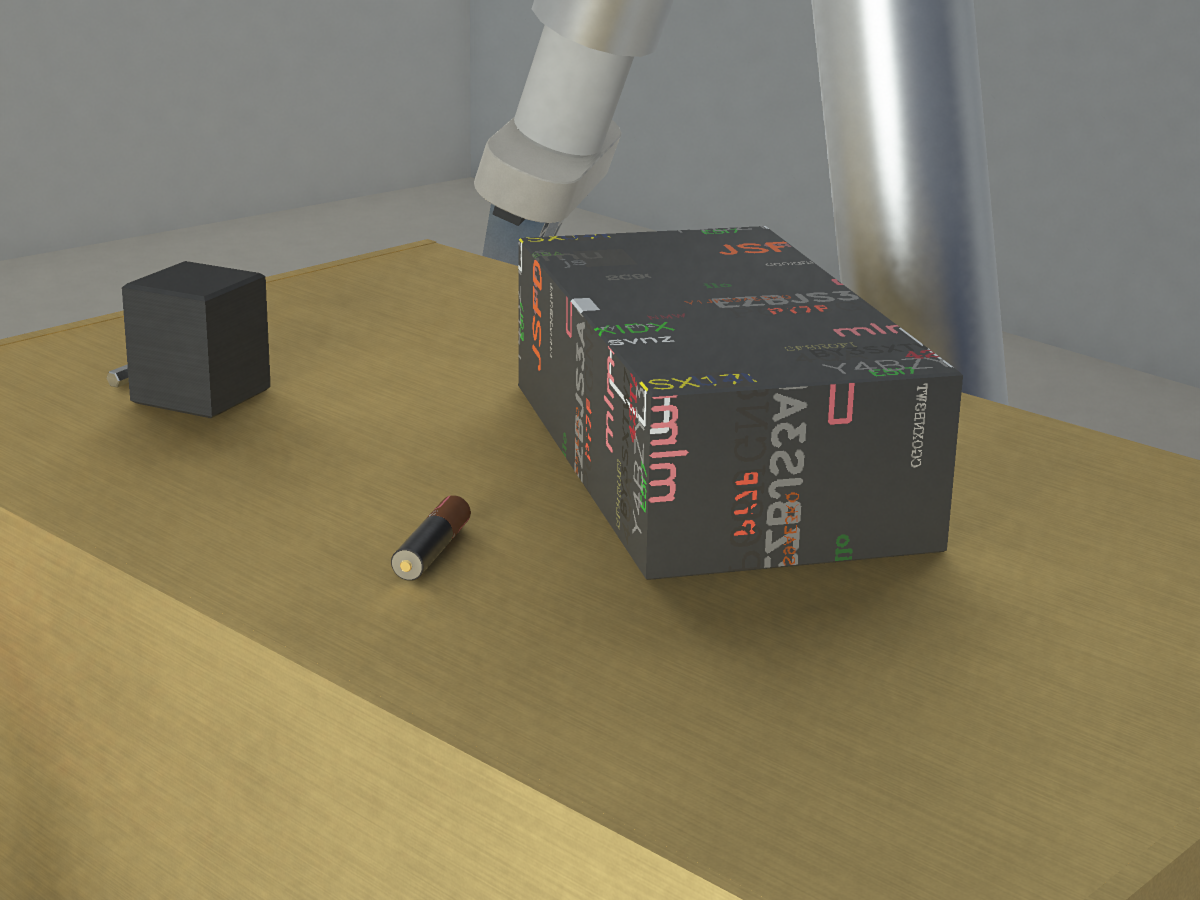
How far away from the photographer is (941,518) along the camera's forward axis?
0.593 metres

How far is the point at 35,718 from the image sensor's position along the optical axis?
0.640 m

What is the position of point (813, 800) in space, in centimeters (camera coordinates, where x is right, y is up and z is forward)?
(5.2, -8.5, 46.0)

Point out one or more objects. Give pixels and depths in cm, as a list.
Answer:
- box (734, 401): 56.0 cm
- battery (430, 538): 57.8 cm

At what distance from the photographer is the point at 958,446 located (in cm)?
68.6

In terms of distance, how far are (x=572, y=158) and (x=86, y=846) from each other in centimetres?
50.1

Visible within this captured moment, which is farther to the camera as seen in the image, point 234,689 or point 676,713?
point 234,689

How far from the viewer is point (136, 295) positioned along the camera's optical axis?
2.274ft

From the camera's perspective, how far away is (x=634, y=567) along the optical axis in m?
0.584

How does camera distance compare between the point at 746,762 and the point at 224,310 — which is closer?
the point at 746,762

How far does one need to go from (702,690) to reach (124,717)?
7.75 inches

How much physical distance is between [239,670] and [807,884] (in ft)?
0.629

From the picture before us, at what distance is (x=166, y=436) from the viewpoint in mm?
680

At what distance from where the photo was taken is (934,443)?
0.583 m

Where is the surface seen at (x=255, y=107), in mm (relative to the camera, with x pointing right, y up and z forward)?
(-825, 820, 4568)

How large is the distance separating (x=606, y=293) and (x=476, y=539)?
4.04 inches

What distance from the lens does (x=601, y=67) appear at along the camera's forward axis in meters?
0.987

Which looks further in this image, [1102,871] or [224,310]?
[224,310]
